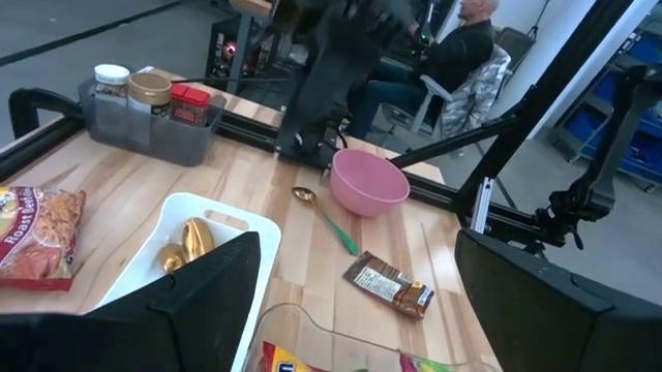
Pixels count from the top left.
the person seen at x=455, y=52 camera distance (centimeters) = 197.9
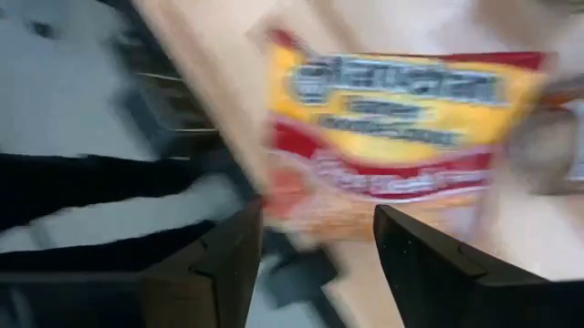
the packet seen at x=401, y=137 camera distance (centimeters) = 13.4
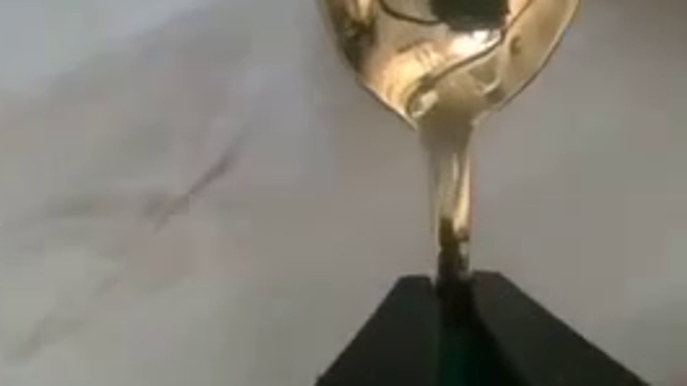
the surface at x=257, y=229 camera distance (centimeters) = 15.4
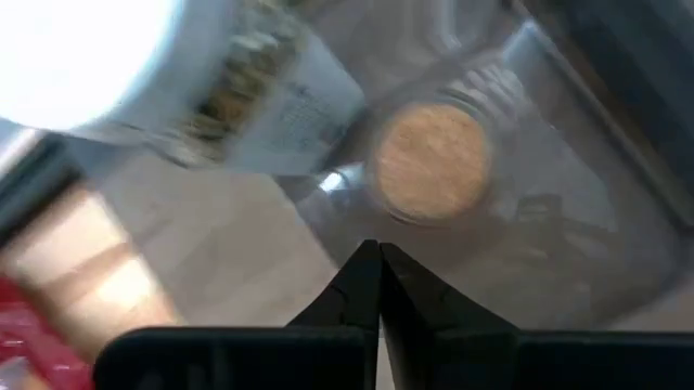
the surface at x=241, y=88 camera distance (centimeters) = 7.3
